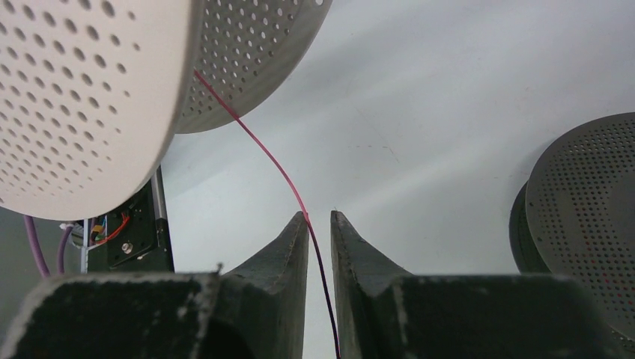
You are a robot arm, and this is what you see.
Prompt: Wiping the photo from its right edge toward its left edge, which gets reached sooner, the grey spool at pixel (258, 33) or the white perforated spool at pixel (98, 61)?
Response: the grey spool

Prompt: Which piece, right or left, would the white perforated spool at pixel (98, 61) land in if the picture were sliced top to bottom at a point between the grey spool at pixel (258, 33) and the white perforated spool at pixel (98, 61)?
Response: left

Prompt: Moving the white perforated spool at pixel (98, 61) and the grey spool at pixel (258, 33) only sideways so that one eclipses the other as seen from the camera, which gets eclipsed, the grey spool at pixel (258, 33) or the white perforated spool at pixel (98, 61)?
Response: the grey spool

